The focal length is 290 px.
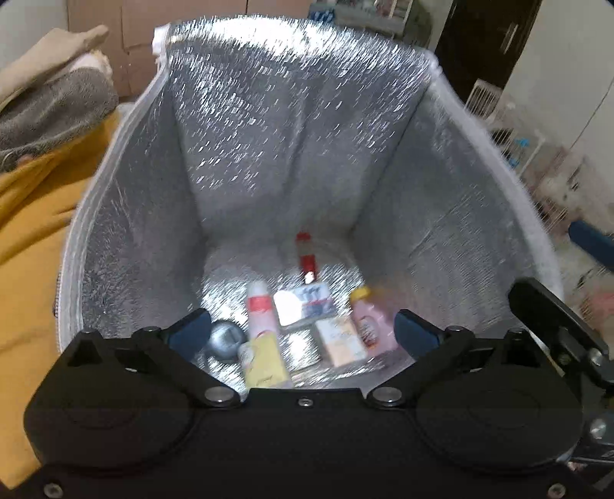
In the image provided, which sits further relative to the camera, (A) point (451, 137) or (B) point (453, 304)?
(B) point (453, 304)

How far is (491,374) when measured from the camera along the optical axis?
58 mm

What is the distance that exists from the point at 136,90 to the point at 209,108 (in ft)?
6.047

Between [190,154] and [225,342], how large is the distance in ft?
0.770

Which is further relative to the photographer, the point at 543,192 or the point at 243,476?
the point at 543,192

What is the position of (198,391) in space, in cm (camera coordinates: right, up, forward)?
(-2.7, -3.7, 6.1)

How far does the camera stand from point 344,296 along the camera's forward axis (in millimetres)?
431

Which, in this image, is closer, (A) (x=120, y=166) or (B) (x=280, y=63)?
(A) (x=120, y=166)

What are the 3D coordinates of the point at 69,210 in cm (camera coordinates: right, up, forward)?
(-34.1, 4.7, 30.8)

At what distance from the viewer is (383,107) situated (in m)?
0.270

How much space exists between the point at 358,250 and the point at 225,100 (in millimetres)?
299

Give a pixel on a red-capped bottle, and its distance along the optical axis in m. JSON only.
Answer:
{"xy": [307, 253], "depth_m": 0.463}

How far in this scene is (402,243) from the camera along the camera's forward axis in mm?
329

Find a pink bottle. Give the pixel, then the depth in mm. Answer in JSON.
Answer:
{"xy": [370, 323], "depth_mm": 389}

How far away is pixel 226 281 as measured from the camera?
427mm

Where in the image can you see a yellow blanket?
[35, 192]

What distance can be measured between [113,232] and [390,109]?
27.7 cm

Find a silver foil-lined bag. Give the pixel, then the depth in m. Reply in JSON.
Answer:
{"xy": [269, 127], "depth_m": 0.274}

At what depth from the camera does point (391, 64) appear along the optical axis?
232 millimetres

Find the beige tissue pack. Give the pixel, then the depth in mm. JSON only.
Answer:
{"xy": [342, 342], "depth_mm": 384}

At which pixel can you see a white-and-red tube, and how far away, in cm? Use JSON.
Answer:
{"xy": [259, 307], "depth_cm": 37.7}

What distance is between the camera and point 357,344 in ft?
1.258

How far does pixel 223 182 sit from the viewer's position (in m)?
0.320
